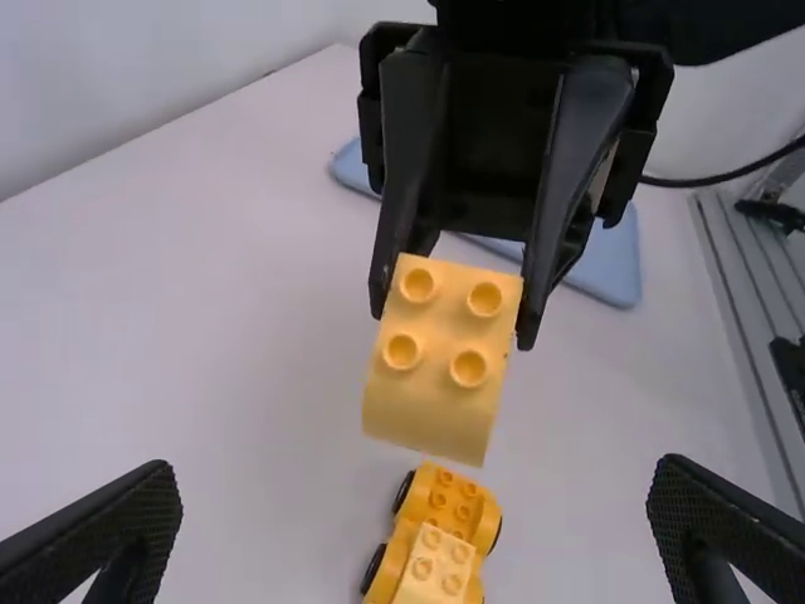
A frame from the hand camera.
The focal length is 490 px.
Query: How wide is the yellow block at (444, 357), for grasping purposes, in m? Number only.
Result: 0.030
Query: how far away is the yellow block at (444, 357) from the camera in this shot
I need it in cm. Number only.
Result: 11.3
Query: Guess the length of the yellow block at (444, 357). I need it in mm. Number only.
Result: 46
